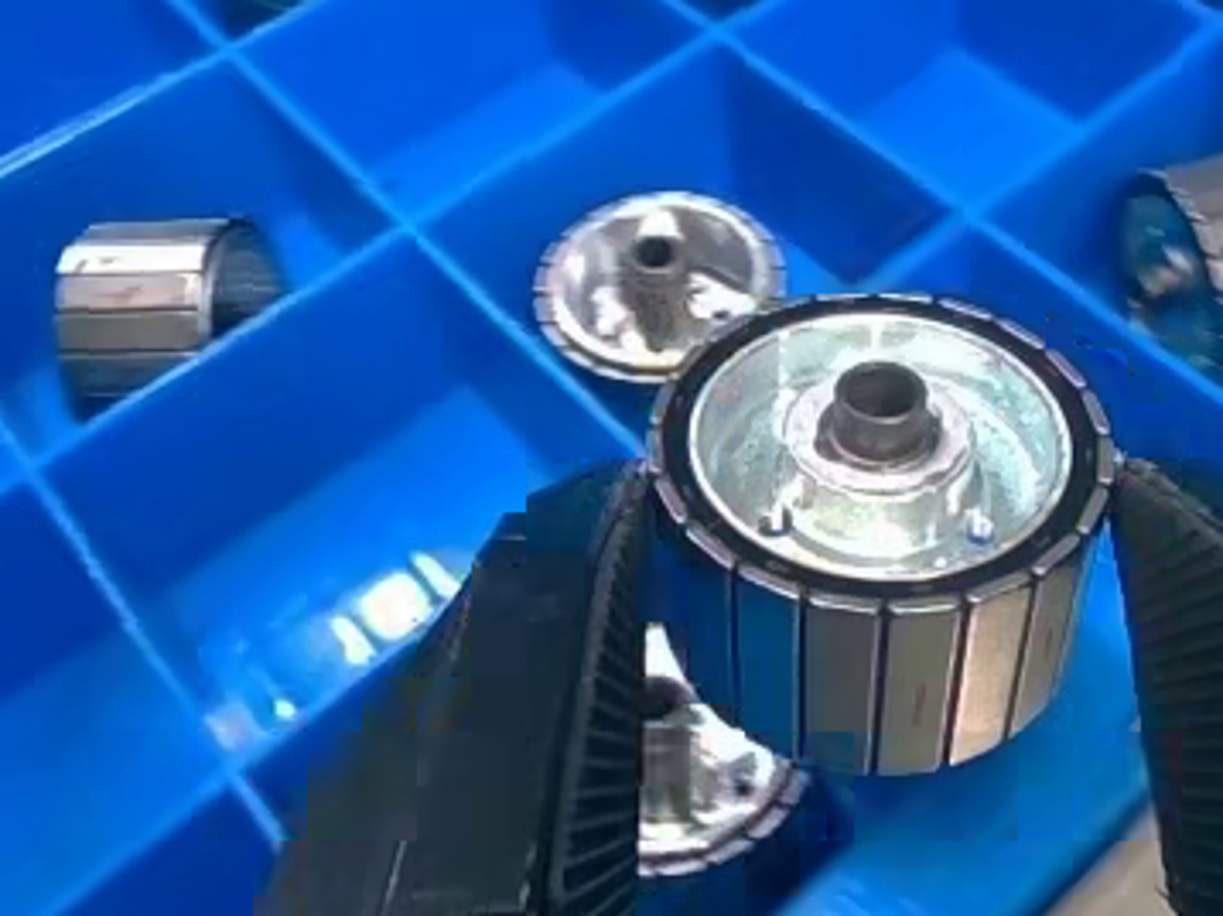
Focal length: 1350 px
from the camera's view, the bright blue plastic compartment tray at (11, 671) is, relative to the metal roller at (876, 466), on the left.
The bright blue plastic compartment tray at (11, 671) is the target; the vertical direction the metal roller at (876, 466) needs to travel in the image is down.
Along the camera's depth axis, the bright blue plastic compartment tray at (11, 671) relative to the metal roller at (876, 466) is farther.
